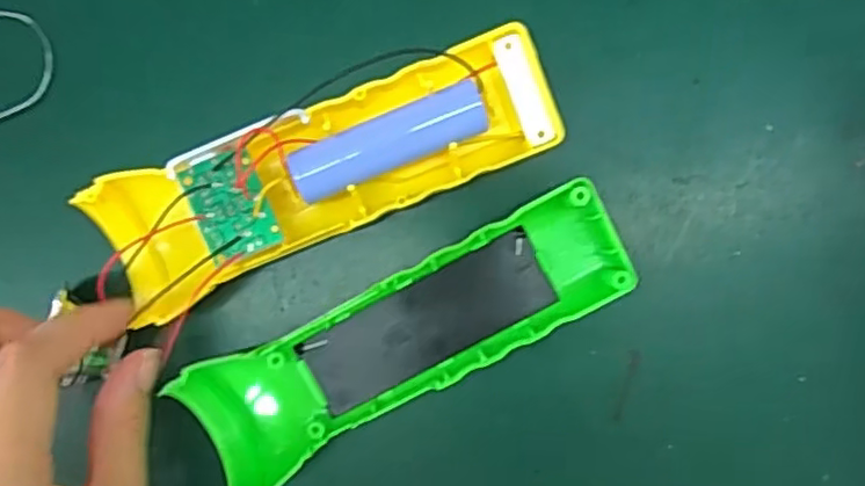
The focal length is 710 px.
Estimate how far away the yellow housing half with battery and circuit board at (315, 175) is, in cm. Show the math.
Endpoints: (117, 259), (541, 63)
Actual size ≈ 16.0 cm
Size in pixels = √((541 - 117)² + (259 - 63)²) = 467 px
Depth = focal length × actual size / size in pixels = 710 × 16.0 / 467 = 24.3 cm
